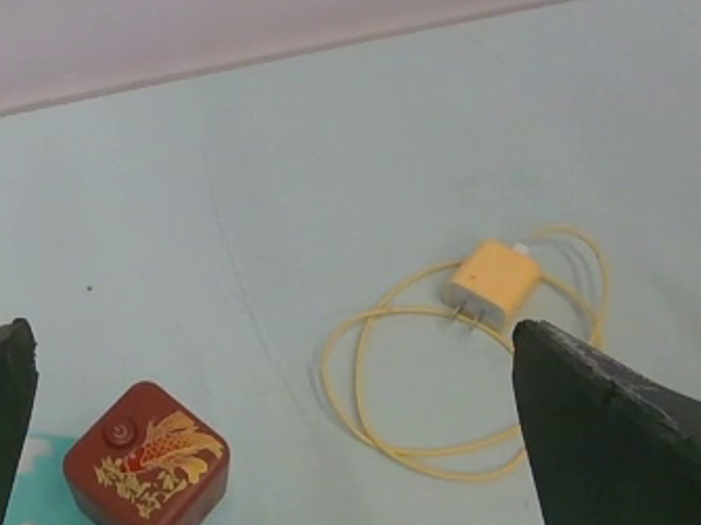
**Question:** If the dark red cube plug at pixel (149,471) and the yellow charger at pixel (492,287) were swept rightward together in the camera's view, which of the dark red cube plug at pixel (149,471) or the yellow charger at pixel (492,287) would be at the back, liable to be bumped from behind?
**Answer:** the dark red cube plug

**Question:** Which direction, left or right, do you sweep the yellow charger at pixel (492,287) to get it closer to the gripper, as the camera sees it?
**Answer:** left

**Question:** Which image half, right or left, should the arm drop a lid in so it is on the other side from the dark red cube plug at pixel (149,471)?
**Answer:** right

